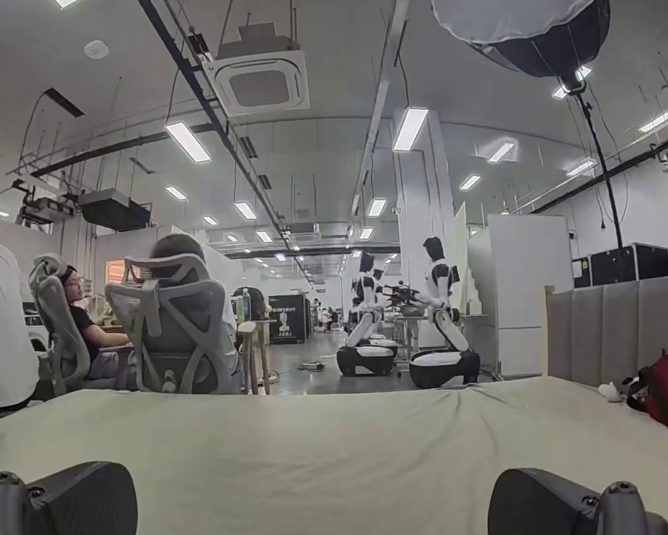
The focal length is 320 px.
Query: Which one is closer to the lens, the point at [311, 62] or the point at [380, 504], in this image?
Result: the point at [380, 504]
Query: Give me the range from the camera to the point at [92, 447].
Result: 0.50m
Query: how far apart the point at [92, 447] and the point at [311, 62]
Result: 5.70m
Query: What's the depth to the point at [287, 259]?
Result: 8.07m
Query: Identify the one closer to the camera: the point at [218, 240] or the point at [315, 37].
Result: the point at [315, 37]
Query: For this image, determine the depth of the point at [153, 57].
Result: 4.06m
